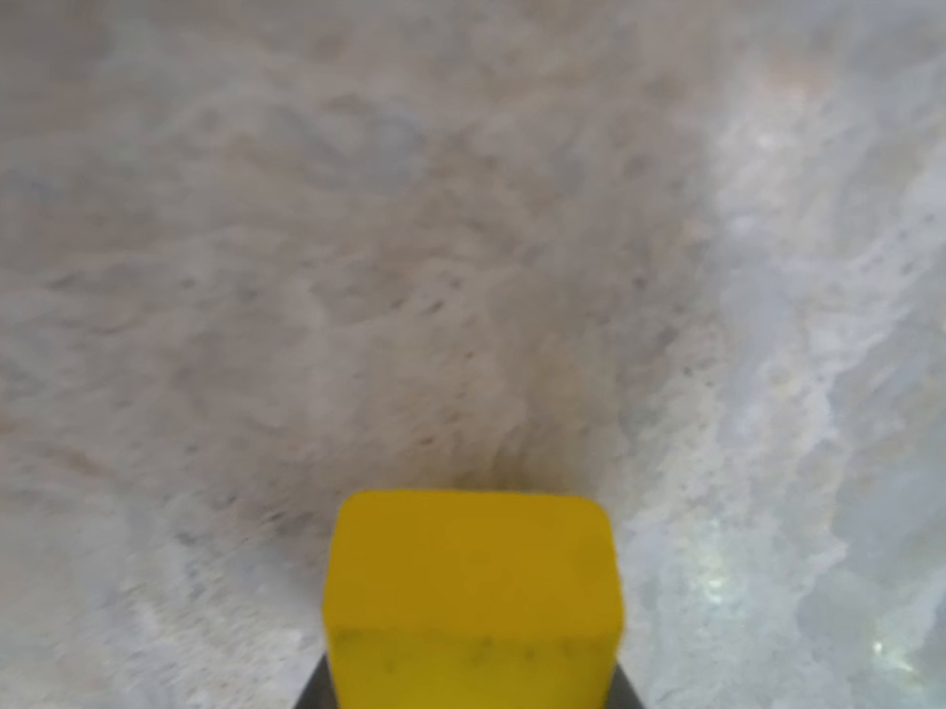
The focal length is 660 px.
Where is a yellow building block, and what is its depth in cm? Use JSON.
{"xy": [487, 682], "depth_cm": 7.1}
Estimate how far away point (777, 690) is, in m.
0.111
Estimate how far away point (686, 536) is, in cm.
9.0
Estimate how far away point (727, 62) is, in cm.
5.7
